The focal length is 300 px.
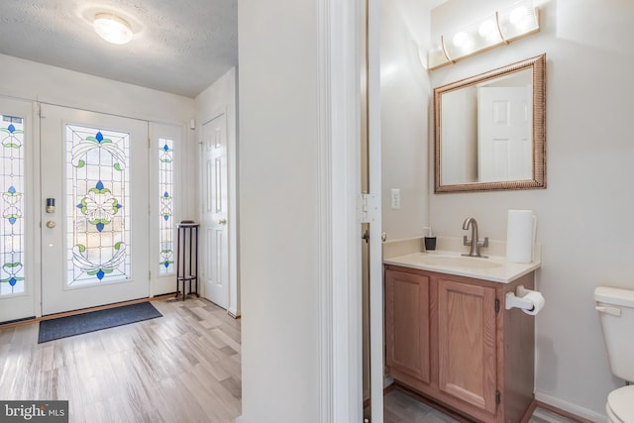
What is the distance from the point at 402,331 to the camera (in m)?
1.73

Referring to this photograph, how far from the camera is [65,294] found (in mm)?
3064

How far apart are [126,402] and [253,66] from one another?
1.95 metres

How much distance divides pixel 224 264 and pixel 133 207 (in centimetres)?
129

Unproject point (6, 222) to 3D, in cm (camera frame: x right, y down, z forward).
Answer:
(-290, 10, 276)

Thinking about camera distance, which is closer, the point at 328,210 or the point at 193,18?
the point at 328,210

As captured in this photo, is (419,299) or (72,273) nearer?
(419,299)

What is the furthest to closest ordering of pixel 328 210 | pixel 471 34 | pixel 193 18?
pixel 193 18
pixel 471 34
pixel 328 210

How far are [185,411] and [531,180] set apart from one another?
234cm

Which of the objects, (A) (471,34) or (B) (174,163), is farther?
(B) (174,163)

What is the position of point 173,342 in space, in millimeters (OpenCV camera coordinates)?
(-1193, 1090, 2465)

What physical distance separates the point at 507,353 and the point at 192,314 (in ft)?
9.27

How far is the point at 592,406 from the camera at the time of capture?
1.51 metres

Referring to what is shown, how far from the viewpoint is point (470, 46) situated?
1.92 metres

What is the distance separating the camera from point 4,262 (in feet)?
9.05

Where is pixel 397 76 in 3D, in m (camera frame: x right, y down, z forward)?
(0.52, -0.86, 1.89)

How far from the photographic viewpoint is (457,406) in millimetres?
1503

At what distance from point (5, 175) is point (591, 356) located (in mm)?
4613

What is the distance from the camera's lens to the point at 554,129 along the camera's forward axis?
5.39ft

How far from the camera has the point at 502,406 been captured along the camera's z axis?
4.41 feet

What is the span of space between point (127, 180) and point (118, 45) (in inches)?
56.4

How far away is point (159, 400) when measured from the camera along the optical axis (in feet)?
5.62

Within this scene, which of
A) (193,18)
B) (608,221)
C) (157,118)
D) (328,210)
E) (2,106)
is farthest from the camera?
(157,118)
